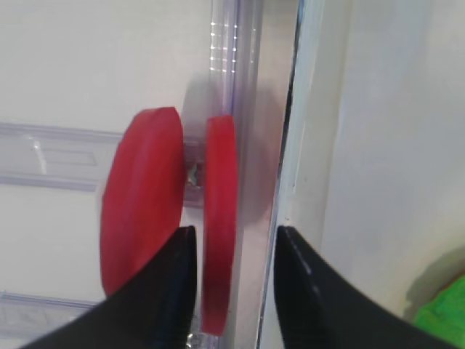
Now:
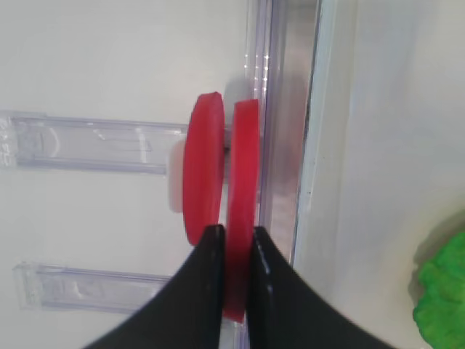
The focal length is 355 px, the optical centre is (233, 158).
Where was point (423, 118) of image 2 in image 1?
[428, 138]
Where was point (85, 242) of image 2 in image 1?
[23, 266]
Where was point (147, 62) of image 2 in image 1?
[86, 56]
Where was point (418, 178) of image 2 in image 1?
[417, 207]
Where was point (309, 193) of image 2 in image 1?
[286, 219]
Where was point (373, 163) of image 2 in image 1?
[364, 189]
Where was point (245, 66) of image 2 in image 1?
[210, 66]
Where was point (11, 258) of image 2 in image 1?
out of view
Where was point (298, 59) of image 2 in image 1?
[275, 60]
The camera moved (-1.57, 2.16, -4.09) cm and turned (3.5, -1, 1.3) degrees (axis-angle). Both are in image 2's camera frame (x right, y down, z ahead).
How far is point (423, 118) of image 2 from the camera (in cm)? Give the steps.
Same point in image 1: (428, 138)
Lens distortion: small
Without the rotation = (428, 138) rotated by (-3.5, 1, -1.3) degrees = (435, 155)
Shift in y = 155 − 118 = 37 px
Pixels from centre = 155 − 158 = -3 px
Depth = (focal length × move down − pixels from centre × move ahead) / shift = (355 × 2.16 − (-3) × (-4.09)) / 37 = (766.8 − 12.27) / 37 = 754.53 / 37 = 20.4 cm
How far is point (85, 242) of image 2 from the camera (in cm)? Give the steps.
Same point in image 1: (23, 266)
Lens distortion: small
Without the rotation = (23, 266) rotated by (-3.5, 1, -1.3) degrees = (30, 294)
Shift in x = 30 − 85 = -55 px
Pixels from centre = 30 − 233 = -203 px
Depth = (focal length × move right − pixels from centre × move ahead) / shift = (355 × (-1.57) − (-203) × (-4.09)) / (-55) = (-557.35 − 830.27) / (-55) = -1387.62 / (-55) = 25.2 cm
